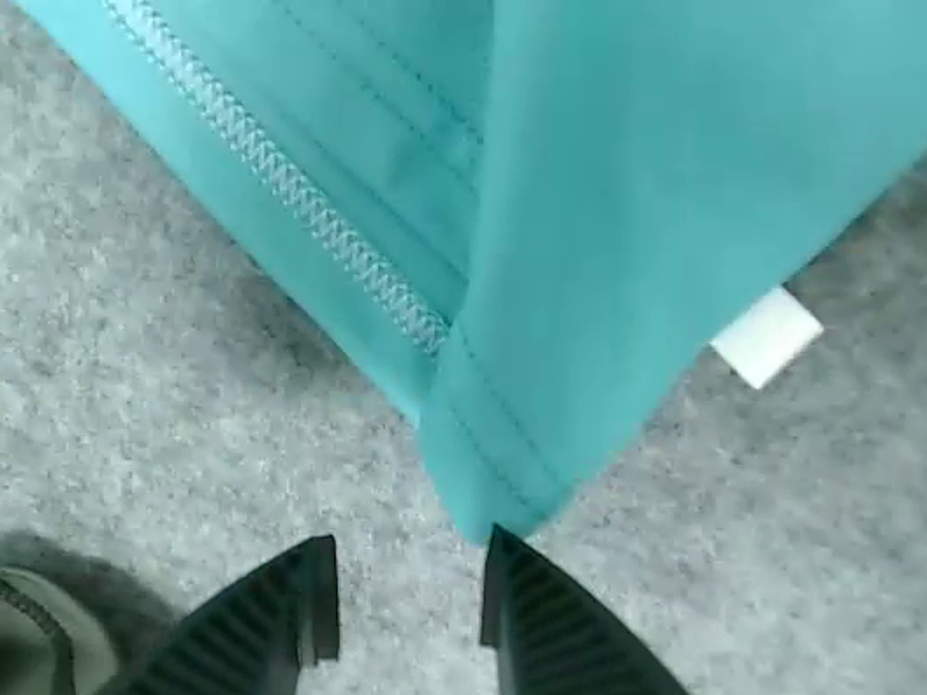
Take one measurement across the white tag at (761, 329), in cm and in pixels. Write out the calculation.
Real span ≈ 1.1 cm
Edges: (746, 313), (788, 359)
Span in the image = sqrt((788 - 746)^2 + (359 - 313)^2) = 62 px
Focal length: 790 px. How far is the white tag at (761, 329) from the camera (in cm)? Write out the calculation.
Depth = focal length * real span / span in the image = 790 * 1.1 / 62 = 14.0 cm
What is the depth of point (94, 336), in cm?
16.3
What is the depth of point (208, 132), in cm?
14.8
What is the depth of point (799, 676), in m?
0.156
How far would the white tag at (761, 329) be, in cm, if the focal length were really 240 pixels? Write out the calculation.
Depth = focal length * real span / span in the image = 240 * 1.1 / 62 = 4.3 cm
